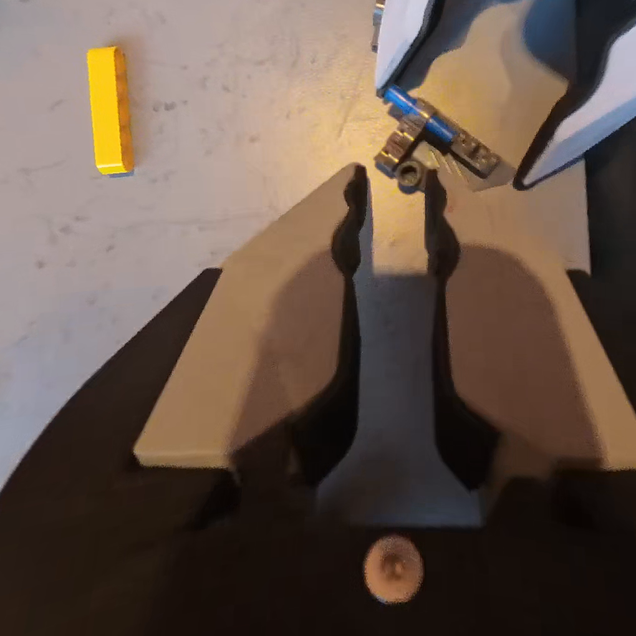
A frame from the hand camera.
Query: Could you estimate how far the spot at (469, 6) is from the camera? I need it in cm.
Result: 14 cm.
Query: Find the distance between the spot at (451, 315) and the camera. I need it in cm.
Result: 8 cm.
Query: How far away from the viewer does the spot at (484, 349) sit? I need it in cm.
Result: 8 cm.
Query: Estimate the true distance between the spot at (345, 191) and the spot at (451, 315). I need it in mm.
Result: 45 mm.
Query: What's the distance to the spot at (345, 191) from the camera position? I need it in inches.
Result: 4 in.
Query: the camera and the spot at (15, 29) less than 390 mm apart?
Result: Yes.
